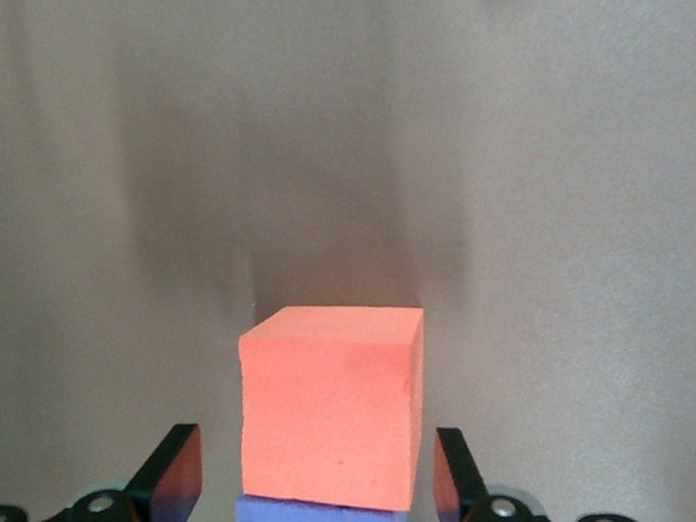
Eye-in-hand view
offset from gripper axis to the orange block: right 0.5 cm, then up 2.6 cm
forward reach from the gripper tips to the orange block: 1.1 cm
